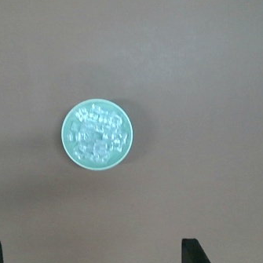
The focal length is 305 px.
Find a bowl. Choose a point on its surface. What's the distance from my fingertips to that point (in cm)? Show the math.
Where the fingertips would meet: pixel (92, 245), depth ≈ 16.4 cm
Bowl: pixel (97, 133), depth ≈ 59.4 cm
Ahead = object depth - fingertip depth = 59.4 - 16.4 = 43.0 cm
Right of the fingertips ≈ -1.8 cm
Down from the fingertips ≈ -6.1 cm
Straight-line distance = √(ahead² + right² + down²) = √(43.0² + (-1.8)² + (-6.1)²) = 43.5 cm
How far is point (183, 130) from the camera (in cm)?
62.7
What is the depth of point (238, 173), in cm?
64.0
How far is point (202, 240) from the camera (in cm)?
66.1
